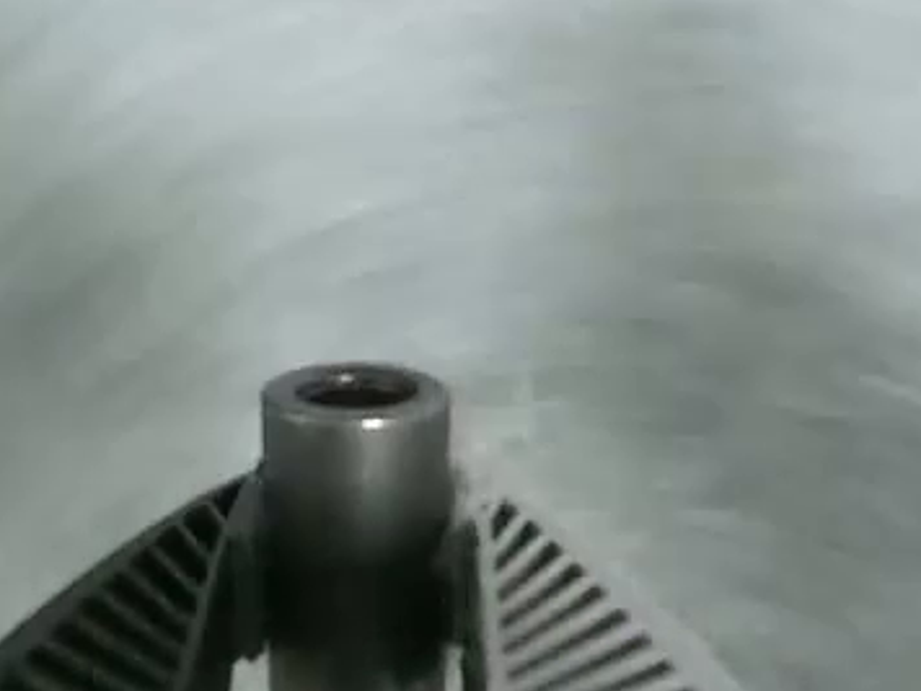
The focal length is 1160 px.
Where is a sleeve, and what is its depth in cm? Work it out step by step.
Location: (355, 591)
Edges: (256, 554), (450, 562)
Size in pixels = sqrt((450 - 256)^2 + (562 - 554)^2) = 194 px
Actual size: about 2.1 cm
Distance = focal length * actual size / size in pixels = 1160 * 2.1 / 194 = 12.6 cm
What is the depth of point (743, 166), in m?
0.281
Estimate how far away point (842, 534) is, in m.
0.248
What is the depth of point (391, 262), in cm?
28.5
